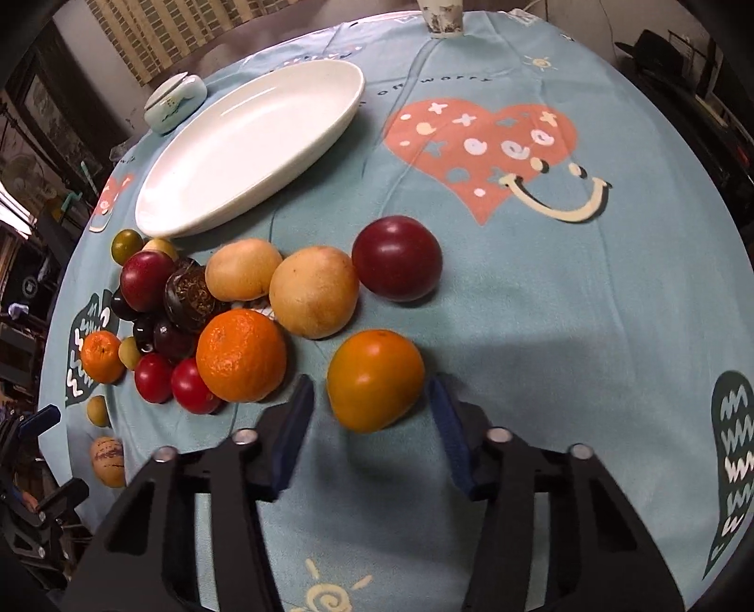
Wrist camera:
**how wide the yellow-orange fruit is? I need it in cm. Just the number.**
4.0

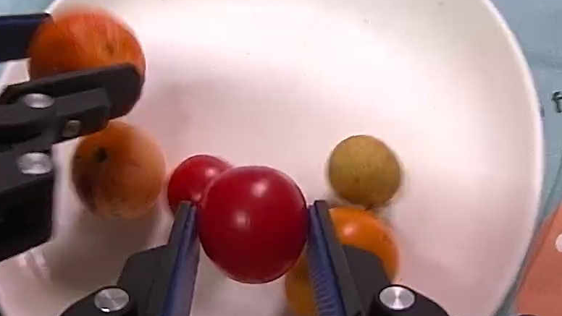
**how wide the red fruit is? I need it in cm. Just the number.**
2.9

